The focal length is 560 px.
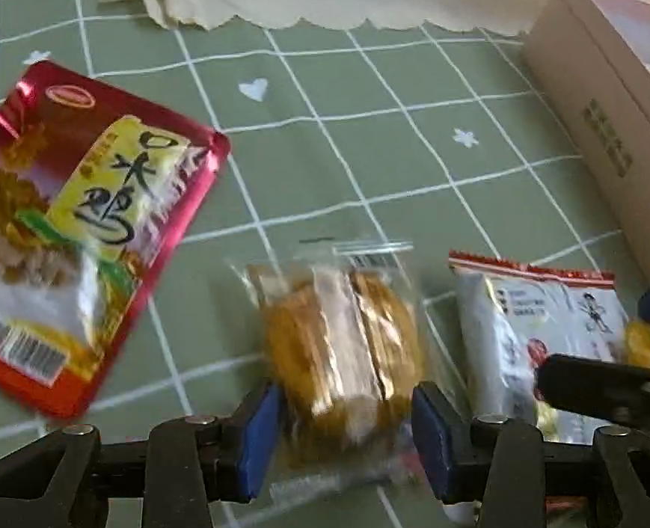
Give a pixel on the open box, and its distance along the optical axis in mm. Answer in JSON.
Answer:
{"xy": [603, 118], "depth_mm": 273}

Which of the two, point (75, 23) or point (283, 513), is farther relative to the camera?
point (75, 23)

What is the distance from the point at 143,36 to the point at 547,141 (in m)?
0.222

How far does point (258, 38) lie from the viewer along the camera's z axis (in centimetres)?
27.4

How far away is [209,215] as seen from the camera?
0.693 ft

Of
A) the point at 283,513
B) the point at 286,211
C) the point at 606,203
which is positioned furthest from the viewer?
the point at 606,203

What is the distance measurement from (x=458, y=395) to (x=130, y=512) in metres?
0.121

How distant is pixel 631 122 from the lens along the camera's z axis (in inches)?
9.97

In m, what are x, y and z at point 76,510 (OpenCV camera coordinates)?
(-0.037, 0.036, 0.072)

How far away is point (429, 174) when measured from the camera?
254mm

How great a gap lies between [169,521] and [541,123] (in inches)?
11.49

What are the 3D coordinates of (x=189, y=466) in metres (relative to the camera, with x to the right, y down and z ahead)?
(-0.021, 0.032, 0.082)

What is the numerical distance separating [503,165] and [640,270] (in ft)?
0.298

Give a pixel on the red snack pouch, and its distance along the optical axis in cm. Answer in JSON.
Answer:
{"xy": [50, 238], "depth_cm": 17.7}

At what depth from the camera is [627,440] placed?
83 millimetres

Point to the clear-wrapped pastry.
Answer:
(342,357)

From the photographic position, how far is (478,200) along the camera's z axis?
0.253m

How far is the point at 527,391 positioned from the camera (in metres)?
0.188

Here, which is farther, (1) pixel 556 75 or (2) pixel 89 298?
(1) pixel 556 75

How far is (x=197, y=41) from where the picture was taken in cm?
26.3
